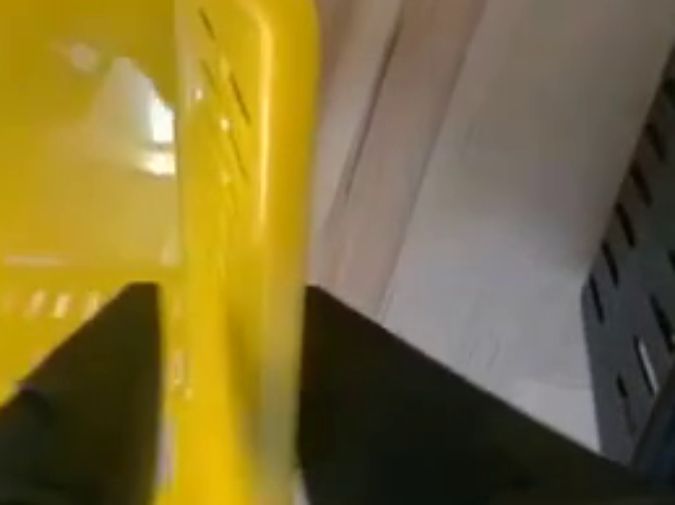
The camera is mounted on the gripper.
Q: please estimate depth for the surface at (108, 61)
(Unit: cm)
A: Close to 12.7 cm.
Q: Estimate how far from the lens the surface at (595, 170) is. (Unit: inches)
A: 6.1 in, roughly.
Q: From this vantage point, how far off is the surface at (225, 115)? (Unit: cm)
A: I'd say 9.5 cm.
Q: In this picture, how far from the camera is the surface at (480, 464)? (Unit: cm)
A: 6.8 cm.
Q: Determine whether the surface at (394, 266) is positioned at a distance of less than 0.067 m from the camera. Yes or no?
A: No.
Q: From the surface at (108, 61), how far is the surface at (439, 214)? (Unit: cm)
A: About 6.4 cm, straight-line.
